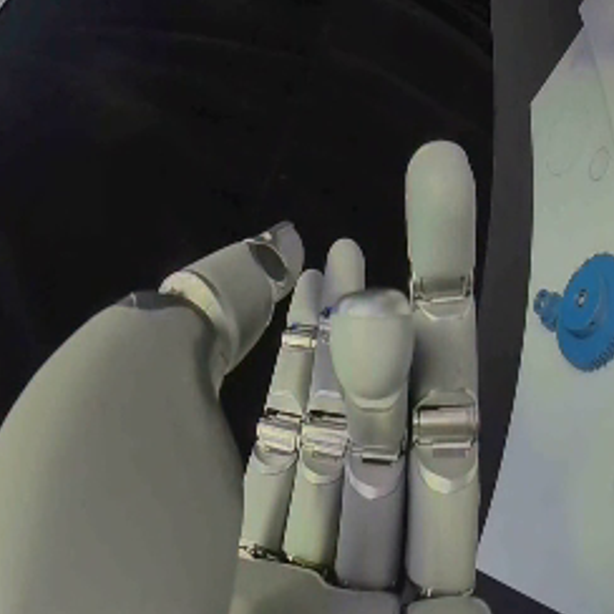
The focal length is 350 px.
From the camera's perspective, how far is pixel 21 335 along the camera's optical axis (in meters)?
0.495

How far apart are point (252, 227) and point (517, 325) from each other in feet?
1.404

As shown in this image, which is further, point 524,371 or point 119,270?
point 119,270

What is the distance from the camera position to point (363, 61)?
69.2 cm

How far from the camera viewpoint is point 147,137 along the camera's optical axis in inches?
24.31

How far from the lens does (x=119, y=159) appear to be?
601mm

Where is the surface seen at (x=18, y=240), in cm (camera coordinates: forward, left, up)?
(54.1, 58.6, 13.3)

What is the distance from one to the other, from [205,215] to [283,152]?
0.174 m

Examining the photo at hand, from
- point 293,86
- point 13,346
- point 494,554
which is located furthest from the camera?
point 293,86

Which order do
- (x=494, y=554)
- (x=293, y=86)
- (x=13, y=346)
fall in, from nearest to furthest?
(x=494, y=554) → (x=13, y=346) → (x=293, y=86)

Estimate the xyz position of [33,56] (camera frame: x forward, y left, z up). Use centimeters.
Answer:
(68.7, 73.0, 62.4)

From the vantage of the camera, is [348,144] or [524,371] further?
[348,144]

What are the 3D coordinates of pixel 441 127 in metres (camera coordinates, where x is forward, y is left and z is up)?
(0.658, -0.282, 0.290)

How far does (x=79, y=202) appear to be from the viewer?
0.571m

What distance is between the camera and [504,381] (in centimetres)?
28.0

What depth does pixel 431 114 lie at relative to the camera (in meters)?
0.664

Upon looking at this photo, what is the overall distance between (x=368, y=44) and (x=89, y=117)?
63.7 centimetres

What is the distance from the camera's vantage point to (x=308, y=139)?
63.2 centimetres

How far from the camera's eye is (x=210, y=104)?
2.112ft

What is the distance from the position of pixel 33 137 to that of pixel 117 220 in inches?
13.86

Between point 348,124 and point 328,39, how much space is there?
209mm

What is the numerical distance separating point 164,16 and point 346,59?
460 millimetres

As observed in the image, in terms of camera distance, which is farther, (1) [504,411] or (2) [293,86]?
(2) [293,86]
